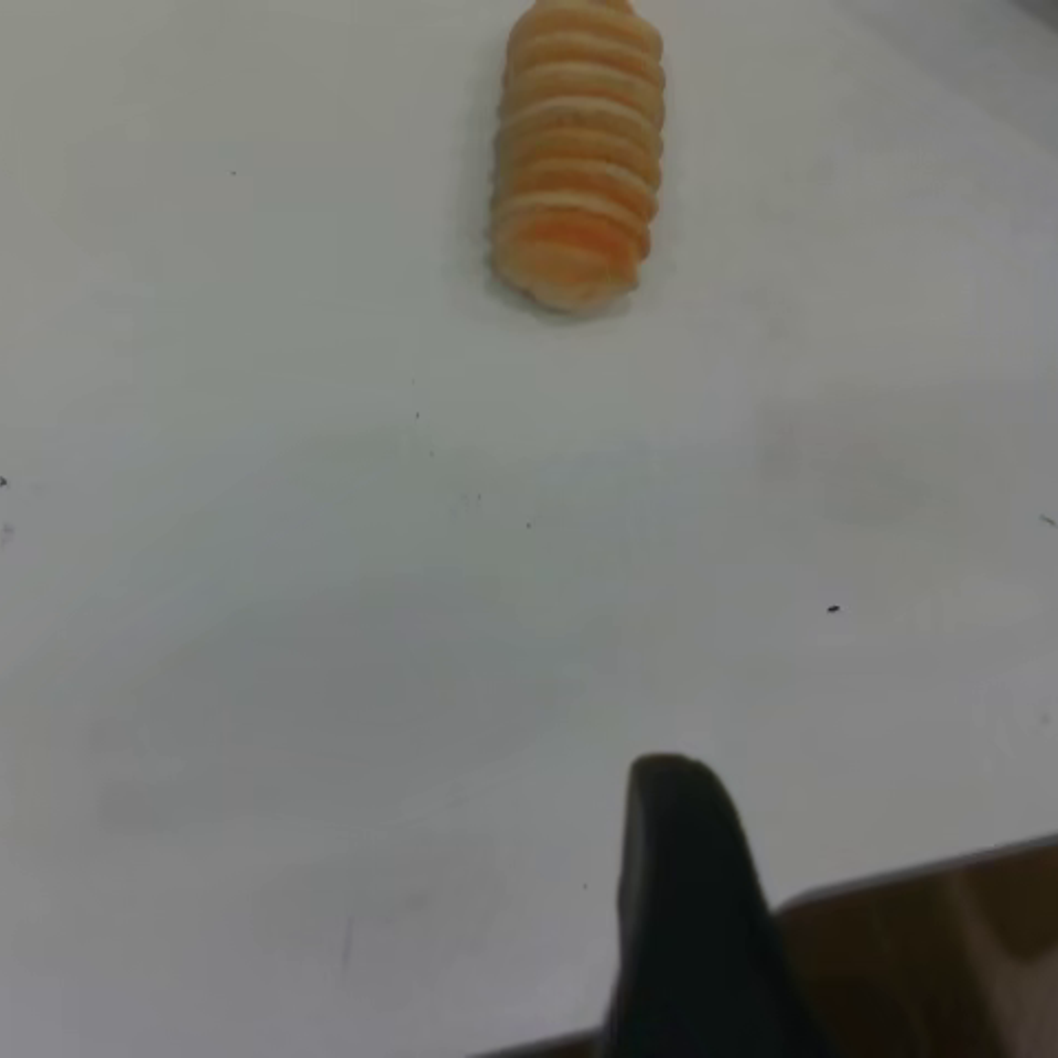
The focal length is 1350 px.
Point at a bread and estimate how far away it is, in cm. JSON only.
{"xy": [583, 82], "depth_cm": 52.2}
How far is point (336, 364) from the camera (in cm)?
51.4
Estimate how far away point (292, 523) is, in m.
0.483
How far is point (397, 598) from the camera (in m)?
0.468
